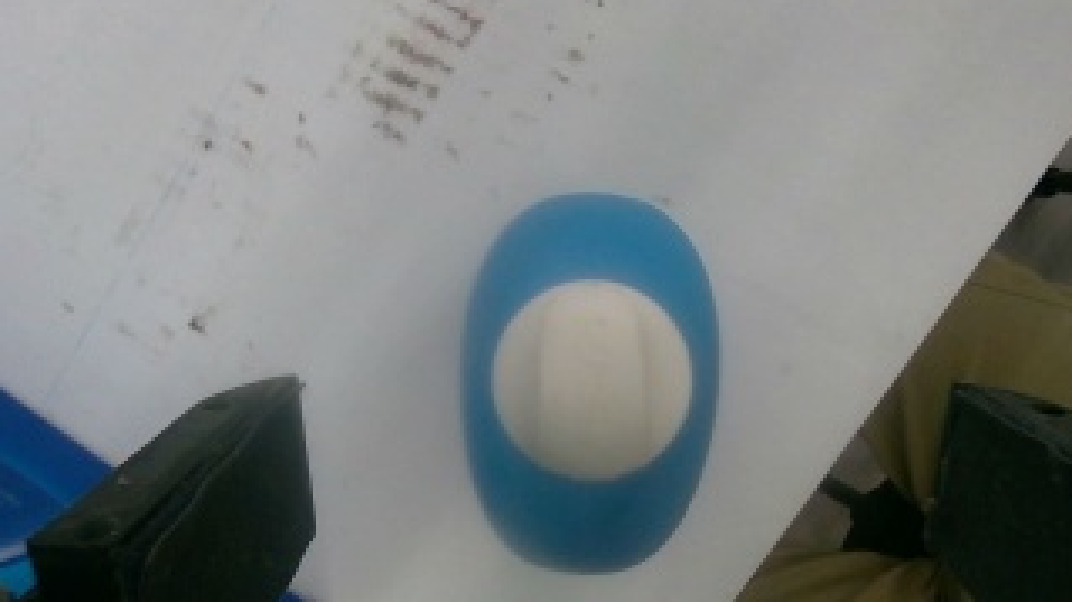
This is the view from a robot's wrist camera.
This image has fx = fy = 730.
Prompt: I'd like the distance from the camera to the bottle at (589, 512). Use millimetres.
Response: Roughly 138 millimetres.

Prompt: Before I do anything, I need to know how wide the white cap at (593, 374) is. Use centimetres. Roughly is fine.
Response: Maybe 3 centimetres.

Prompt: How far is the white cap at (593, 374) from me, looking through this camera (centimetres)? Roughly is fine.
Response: 11 centimetres or so.

